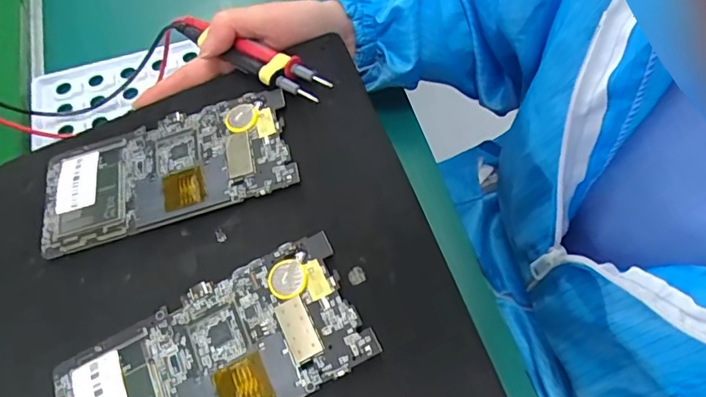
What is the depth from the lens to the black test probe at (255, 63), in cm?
33.9
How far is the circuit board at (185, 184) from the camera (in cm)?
31.4
